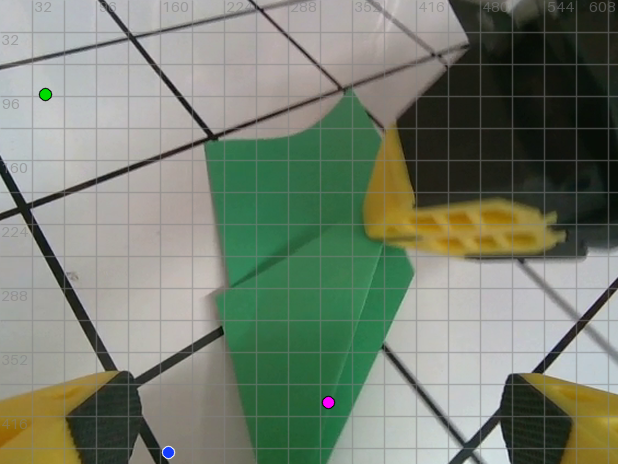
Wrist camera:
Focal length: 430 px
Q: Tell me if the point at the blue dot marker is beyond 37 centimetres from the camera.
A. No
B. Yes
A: A
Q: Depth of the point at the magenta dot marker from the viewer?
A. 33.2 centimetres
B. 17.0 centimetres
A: B
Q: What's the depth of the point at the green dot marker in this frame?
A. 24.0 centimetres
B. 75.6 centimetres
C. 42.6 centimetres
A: A
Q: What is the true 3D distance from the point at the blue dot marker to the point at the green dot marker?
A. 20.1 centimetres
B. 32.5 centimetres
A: A
